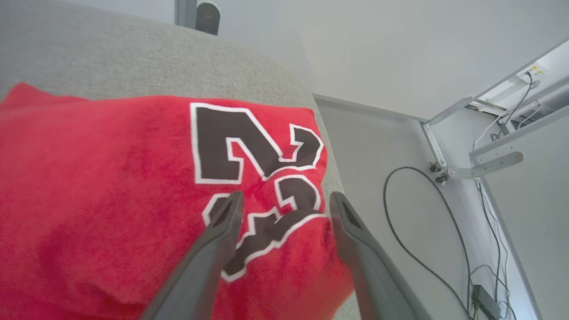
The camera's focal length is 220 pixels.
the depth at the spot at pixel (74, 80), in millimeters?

162 mm.

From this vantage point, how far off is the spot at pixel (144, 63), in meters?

0.193 m.

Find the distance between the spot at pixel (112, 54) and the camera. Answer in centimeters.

18.7 cm.

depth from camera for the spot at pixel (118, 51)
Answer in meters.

0.190 m.

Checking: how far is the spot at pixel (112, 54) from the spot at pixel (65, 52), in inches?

1.3 in.

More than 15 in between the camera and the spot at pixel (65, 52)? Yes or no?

No.

